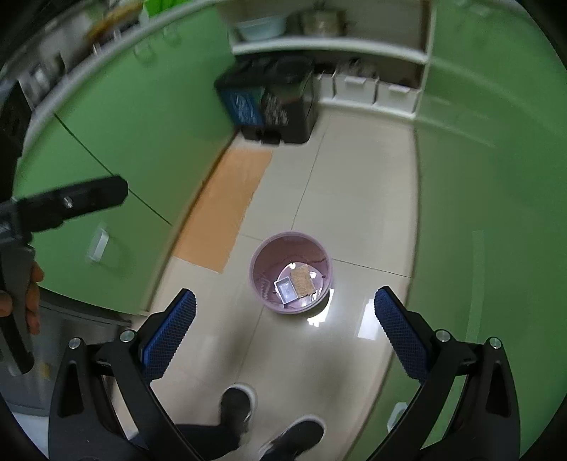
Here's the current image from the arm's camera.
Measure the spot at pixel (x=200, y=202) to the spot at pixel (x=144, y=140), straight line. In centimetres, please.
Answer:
41.5 centimetres
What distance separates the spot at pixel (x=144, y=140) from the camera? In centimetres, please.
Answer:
58.9 centimetres
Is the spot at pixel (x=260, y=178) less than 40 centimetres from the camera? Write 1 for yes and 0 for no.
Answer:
0
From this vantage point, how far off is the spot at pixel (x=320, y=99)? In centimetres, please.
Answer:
98.9 centimetres
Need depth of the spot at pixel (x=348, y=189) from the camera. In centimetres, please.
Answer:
83.8 centimetres
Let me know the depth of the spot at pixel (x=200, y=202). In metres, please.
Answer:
0.953 metres
